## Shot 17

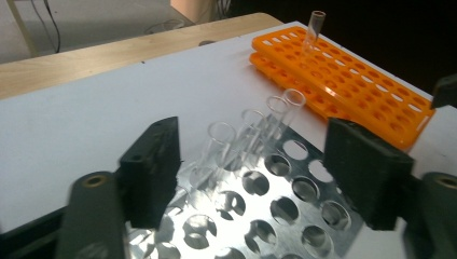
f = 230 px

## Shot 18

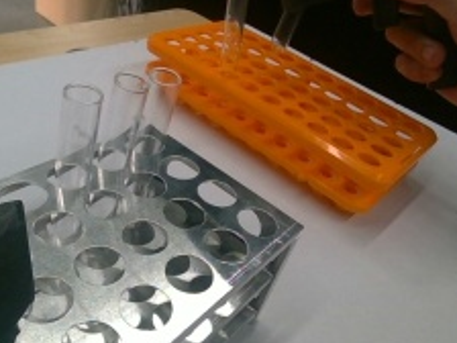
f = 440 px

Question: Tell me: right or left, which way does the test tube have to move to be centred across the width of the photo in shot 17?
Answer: left

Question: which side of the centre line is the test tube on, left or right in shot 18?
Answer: left

